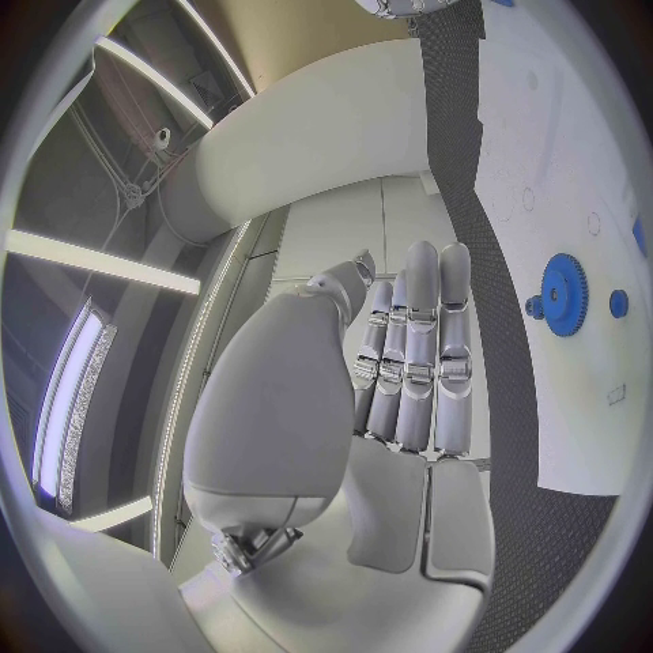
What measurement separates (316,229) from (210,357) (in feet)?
4.847

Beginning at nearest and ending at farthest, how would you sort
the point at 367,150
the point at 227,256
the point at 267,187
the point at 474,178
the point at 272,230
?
the point at 474,178
the point at 367,150
the point at 267,187
the point at 227,256
the point at 272,230

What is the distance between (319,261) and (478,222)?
3.528ft

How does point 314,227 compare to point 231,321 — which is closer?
point 314,227

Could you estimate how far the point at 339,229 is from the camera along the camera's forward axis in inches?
51.56

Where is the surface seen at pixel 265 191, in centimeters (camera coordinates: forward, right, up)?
(128.6, -52.0, 88.6)

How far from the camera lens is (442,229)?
1.092 meters

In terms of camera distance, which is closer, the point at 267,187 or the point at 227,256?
the point at 267,187

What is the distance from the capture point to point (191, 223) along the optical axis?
4.792ft

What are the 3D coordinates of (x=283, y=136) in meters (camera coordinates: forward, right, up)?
(0.924, -0.300, 0.986)

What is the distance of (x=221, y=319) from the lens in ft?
6.003

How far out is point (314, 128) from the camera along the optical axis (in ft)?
2.907

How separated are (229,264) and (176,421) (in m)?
1.356

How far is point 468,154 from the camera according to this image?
242 millimetres

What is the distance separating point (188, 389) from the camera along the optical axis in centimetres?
141.7

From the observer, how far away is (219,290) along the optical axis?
1.789 meters

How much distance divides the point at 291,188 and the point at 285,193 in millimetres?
77

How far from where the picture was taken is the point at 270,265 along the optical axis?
6.321 feet

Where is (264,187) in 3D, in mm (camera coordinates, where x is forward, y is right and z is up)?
(1248, -520, 893)

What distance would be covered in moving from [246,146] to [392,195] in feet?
3.728

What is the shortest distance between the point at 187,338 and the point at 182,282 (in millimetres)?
422

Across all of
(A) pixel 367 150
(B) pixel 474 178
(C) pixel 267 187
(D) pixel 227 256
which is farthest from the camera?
(D) pixel 227 256

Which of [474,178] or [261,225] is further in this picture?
[261,225]
